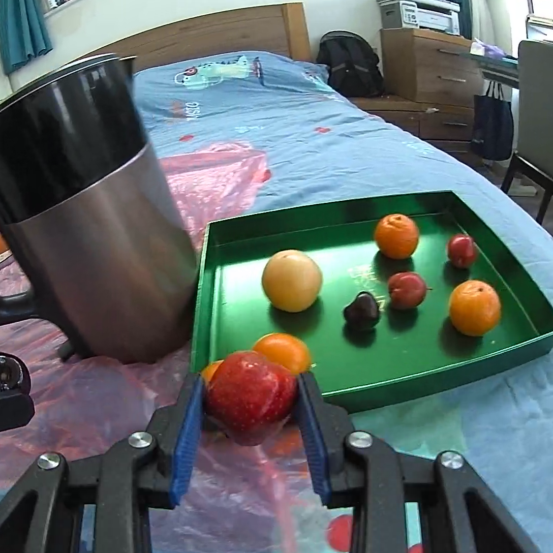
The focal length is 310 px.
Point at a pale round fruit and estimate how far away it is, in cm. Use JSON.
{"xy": [290, 278], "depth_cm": 23.9}
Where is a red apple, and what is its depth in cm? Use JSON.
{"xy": [251, 393], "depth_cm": 10.3}
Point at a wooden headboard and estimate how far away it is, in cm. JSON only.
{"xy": [152, 46], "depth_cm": 121.3}
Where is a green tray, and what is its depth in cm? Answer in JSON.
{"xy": [415, 356], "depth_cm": 20.5}
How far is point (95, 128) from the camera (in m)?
0.149
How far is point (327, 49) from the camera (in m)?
1.223
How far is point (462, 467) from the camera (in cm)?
5.7
